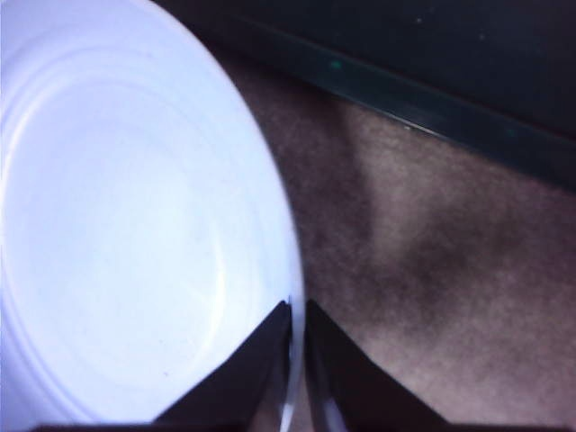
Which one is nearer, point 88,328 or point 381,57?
point 381,57

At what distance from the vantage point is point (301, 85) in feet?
0.411

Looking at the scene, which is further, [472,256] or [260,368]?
[472,256]

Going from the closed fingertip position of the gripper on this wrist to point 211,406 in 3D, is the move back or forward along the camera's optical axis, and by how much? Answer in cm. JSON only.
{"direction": "back", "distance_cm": 5.4}

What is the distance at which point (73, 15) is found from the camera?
14.7cm

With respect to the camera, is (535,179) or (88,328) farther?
(88,328)

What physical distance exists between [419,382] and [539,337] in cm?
3.5

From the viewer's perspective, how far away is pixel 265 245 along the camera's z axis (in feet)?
0.435

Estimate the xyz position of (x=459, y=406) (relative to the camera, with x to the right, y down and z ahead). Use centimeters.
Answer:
(4.6, 5.4, 11.4)

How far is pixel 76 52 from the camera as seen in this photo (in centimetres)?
15.4

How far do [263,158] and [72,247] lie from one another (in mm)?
103

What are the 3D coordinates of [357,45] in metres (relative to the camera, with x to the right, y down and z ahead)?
(0.017, -0.047, 0.113)

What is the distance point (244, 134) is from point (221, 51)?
0.099ft

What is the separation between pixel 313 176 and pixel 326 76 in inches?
1.16

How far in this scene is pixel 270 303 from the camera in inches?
5.21

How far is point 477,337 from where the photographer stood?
11.0cm

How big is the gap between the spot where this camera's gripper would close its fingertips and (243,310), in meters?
0.025

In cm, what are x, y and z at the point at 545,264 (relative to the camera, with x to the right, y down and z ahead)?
(6.3, 1.2, 10.2)

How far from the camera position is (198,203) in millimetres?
145

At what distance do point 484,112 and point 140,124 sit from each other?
11.6 centimetres

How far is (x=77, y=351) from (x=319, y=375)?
142mm

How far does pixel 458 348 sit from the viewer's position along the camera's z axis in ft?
0.369

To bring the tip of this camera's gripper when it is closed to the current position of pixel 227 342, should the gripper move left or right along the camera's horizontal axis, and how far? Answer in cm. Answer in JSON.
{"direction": "left", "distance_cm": 2.5}

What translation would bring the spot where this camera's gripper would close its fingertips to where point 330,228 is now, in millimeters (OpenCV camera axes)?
(10, -25, 2)

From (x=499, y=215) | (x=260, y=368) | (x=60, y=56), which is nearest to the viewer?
(x=260, y=368)

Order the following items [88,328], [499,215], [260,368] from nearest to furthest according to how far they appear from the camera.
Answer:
1. [260,368]
2. [499,215]
3. [88,328]

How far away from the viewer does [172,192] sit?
0.151 meters
